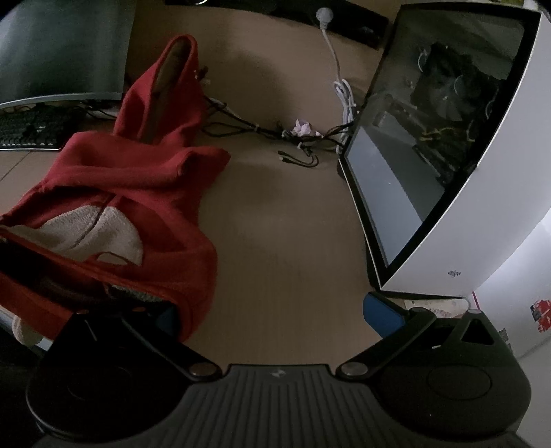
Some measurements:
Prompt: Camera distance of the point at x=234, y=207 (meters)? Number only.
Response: 0.383

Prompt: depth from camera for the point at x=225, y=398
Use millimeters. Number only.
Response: 47

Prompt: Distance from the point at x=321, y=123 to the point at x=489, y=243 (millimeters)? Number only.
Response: 440

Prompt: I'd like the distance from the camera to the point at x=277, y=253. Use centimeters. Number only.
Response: 34.4

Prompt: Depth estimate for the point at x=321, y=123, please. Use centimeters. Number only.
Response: 54.7

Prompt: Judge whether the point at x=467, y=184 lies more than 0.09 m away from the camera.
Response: Yes

